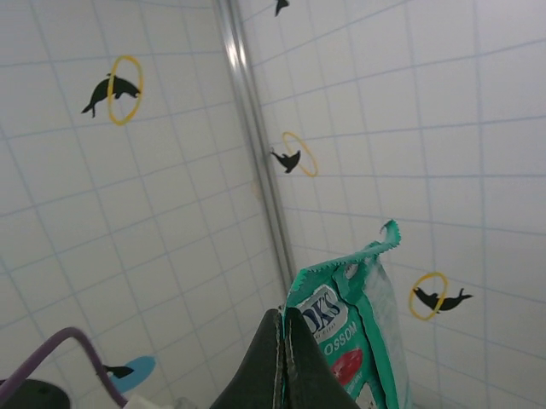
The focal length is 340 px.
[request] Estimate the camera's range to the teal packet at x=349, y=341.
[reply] 0.116 m
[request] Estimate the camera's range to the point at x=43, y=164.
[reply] 0.479 m
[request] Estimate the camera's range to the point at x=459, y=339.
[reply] 0.527 m
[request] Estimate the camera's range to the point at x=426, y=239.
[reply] 0.511 m
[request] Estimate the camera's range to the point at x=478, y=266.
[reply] 0.466 m
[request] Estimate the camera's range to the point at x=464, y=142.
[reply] 0.426 m
